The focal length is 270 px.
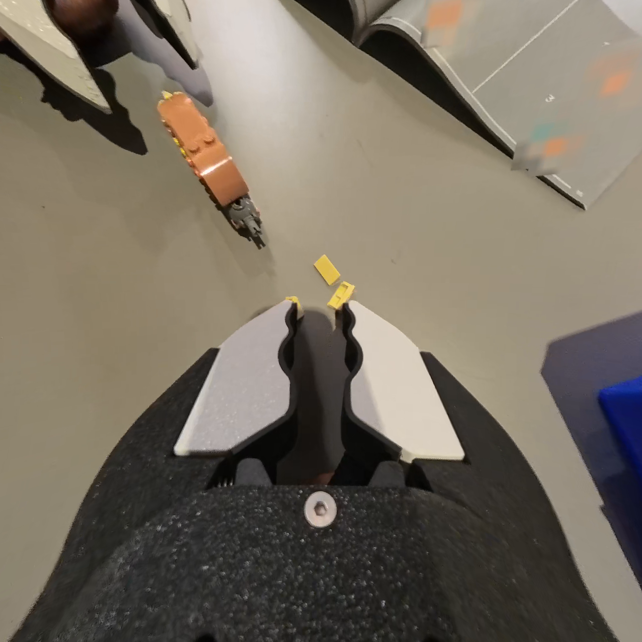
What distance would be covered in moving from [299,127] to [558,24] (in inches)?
7.02

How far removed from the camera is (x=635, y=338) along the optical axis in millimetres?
143

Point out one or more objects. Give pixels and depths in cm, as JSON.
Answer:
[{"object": "brown lego build", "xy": [203, 154], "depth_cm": 12.2}, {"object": "tabletop", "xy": [104, 278], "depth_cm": 16.4}]

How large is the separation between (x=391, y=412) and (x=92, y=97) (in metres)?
0.206

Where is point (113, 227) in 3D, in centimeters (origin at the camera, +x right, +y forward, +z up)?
(-13.2, 17.1, 6.0)

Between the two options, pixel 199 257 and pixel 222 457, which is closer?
pixel 222 457

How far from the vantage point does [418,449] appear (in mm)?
64

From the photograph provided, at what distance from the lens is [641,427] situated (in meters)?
0.105

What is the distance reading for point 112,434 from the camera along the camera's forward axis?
146mm

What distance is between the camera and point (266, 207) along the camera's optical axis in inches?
6.67

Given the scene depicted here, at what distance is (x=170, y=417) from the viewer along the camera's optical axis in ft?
0.230

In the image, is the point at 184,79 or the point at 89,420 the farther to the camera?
the point at 184,79

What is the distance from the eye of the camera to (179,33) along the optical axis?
146 mm

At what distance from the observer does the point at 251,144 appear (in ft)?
0.587

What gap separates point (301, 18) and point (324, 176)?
13.4 cm

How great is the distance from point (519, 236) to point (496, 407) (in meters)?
0.100

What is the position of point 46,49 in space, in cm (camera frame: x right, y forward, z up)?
(-12.8, 12.6, 12.7)

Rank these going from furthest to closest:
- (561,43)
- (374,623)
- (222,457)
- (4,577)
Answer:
(561,43)
(4,577)
(222,457)
(374,623)
